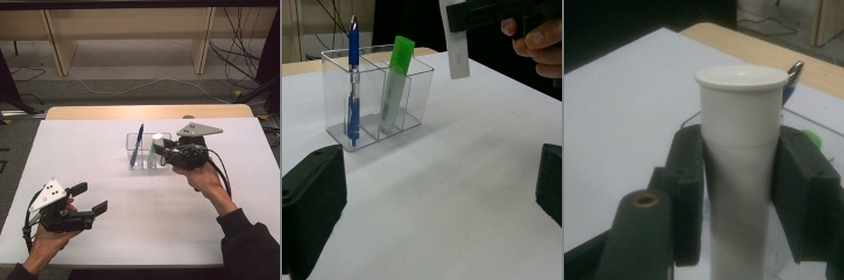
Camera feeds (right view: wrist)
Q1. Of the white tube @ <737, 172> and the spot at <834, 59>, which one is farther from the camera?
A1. the spot at <834, 59>

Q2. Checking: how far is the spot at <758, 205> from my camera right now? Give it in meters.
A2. around 0.087m

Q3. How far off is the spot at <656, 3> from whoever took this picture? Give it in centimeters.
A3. around 105.9cm

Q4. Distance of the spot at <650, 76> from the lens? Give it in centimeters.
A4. around 44.6cm

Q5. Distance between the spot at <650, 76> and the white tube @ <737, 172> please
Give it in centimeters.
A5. around 38.8cm

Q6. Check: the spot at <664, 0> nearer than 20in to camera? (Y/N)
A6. N

